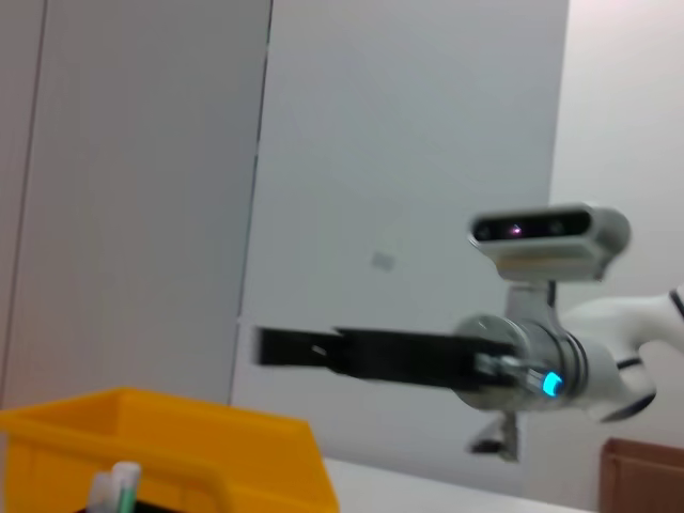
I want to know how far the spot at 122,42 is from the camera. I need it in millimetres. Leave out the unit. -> 646
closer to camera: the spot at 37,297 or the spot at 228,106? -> spot at 37,297
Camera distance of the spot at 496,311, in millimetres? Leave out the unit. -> 823
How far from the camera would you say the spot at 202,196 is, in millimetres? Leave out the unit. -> 805
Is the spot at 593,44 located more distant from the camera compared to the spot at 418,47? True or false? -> true
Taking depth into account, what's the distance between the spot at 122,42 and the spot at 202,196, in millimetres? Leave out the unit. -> 213
